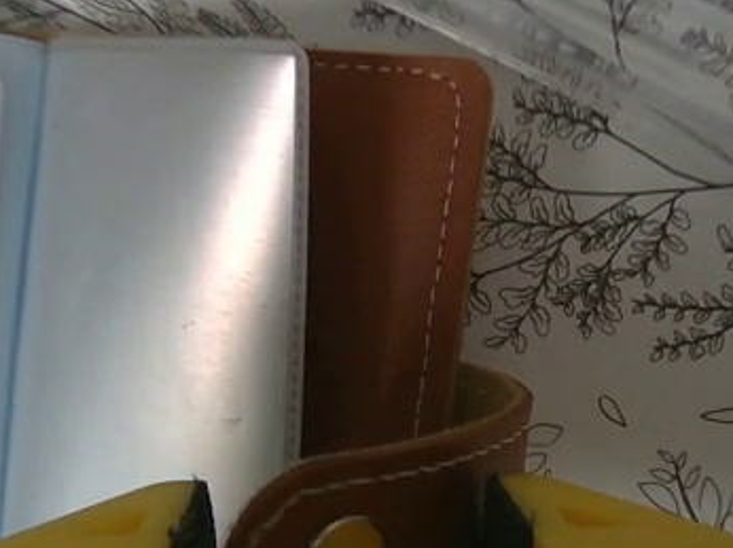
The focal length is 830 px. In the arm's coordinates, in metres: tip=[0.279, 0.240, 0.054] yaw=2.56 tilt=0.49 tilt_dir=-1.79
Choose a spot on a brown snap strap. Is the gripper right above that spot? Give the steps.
Brown snap strap: pixel (388, 530)
Going straight down, the gripper lands at: (351, 515)
Error right in the image ≈ 0.005 m
Error up in the image ≈ 0.001 m
Image right, in the arm's axes = (cos(yaw), sin(yaw)) = (cos(2.56), sin(2.56)) = (-0.836, 0.549)
Image up, in the arm's axes = (-sin(yaw), cos(yaw)) = (-0.549, -0.836)
Move = error right · image right + error up · image up = 0.005 · (-0.836, 0.549) + 0.001 · (-0.549, -0.836) = (-0.005, 0.002) m
Goal = tip + move = (0.279, 0.240) + (-0.005, 0.002) = (0.274, 0.242) m
Length of the move = √((-0.005)² + 0.002²) = 0.005 m
Lined up (within 0.02 m)? 0.005 < 0.02, so yes
